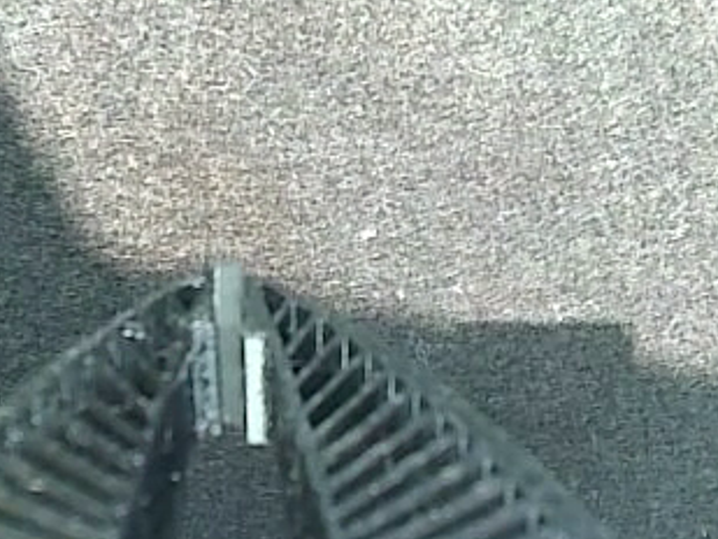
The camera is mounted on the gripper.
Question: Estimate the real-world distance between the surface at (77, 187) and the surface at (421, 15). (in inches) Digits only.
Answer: 3

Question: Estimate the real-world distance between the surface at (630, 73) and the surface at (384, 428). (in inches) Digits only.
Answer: 4

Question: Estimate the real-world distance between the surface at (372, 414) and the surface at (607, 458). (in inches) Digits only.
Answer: 5

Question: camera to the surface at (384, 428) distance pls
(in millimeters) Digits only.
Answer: 110

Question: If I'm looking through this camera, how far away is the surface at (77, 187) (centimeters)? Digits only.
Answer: 20

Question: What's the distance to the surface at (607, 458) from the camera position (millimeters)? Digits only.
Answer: 223

